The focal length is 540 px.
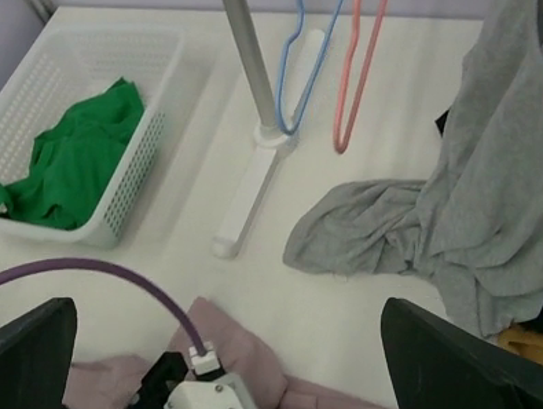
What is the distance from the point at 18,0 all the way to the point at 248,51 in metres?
0.65

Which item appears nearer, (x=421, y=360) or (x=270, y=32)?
(x=421, y=360)

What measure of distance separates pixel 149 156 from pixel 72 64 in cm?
24.9

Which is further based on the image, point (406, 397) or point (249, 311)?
point (249, 311)

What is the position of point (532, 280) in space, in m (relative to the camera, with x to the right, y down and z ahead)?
(0.230, 0.067, 0.486)

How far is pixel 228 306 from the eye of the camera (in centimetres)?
62.7

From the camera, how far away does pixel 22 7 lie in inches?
40.12

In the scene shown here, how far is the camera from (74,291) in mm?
679

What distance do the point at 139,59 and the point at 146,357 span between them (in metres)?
0.45

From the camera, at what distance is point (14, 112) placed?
0.77 m

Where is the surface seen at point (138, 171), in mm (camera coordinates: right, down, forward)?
(-177, -43, 707)

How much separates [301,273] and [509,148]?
26.0cm

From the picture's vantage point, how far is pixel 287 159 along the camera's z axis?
2.362ft

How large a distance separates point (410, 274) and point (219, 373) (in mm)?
278

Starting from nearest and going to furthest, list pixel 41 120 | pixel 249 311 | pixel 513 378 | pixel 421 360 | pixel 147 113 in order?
pixel 513 378
pixel 421 360
pixel 249 311
pixel 147 113
pixel 41 120

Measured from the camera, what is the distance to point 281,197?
0.69m

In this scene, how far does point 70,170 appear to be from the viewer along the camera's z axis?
27.07 inches

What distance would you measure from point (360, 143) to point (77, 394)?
466 millimetres

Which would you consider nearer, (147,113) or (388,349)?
(388,349)

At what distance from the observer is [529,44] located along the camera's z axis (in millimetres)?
439

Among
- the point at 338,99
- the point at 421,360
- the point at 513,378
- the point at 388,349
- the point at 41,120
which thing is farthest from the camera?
the point at 41,120

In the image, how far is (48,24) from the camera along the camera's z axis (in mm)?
1028

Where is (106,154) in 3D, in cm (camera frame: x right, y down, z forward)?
(-21.9, -6.5, 70.5)
